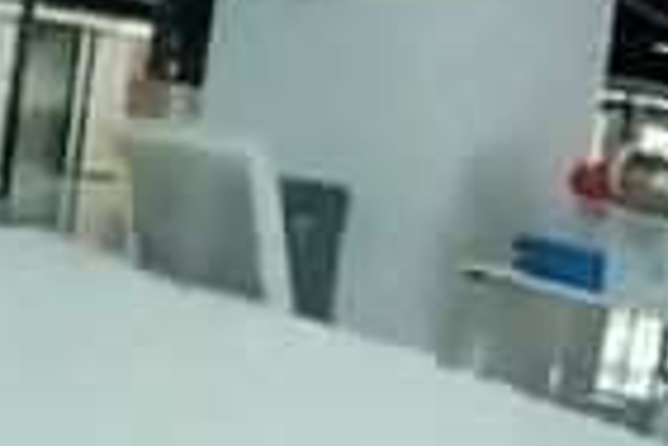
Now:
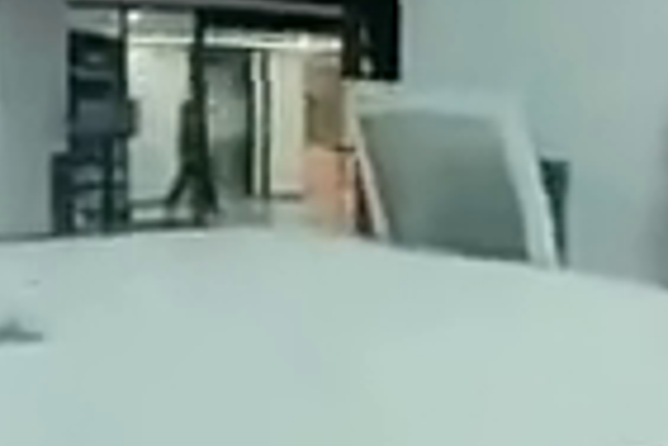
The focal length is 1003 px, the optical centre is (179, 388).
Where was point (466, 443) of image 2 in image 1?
out of view
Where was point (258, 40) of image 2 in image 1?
[87, 19]
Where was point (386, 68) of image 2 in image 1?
[190, 73]
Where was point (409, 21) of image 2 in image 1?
[221, 30]
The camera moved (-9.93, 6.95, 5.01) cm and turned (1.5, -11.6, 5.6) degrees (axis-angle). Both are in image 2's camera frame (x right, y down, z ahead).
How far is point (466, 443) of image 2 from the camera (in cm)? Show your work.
In image 1: out of view, so can't triangulate
Estimated depth ≈ 58.6 cm
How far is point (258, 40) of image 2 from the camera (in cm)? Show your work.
In image 1: (87, 19)
Lens distortion: too large to triangulate
Estimated depth ≈ 638.9 cm
